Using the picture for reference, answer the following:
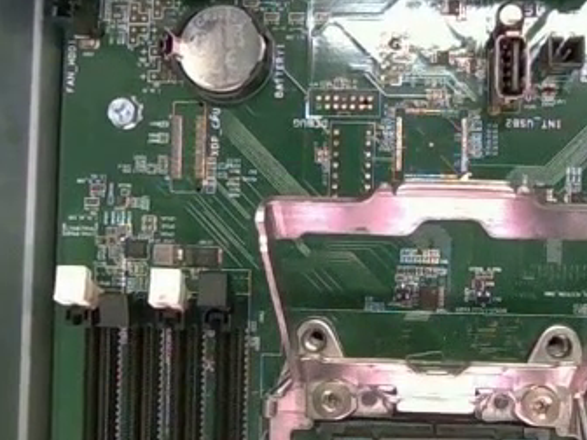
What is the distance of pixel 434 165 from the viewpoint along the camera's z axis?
0.514ft

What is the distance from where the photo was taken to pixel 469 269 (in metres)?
0.155

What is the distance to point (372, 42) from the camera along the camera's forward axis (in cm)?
16.0

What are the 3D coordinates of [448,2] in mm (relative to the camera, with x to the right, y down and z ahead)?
(36, -51, 158)

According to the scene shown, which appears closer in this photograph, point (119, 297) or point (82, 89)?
point (119, 297)

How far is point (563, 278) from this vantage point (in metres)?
0.151

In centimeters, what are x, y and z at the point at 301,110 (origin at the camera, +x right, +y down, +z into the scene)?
(0.2, -2.5, 16.3)

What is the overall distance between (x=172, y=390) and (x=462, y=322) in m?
0.068

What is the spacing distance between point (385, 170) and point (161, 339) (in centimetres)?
6.4

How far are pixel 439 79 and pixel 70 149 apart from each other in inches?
3.50

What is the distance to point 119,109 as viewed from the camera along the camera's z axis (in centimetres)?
17.0

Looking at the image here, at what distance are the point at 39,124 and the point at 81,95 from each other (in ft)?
0.039

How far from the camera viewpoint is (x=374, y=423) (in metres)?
0.153

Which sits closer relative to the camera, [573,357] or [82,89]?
[573,357]

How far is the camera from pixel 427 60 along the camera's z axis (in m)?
0.158

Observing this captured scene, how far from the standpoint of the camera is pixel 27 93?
16.4cm
